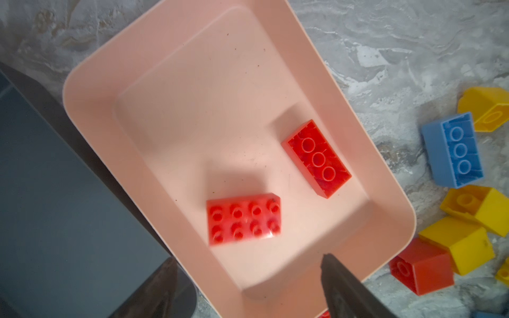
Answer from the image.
Input: What is the depth value of the salmon pink tray?
Output: 147mm
Input: Tell me how long the red lego is, end to end.
Output: 65mm
Input: Distance from the red lego at (x=244, y=219) to the salmon pink tray at (x=110, y=69)?
Output: 162mm
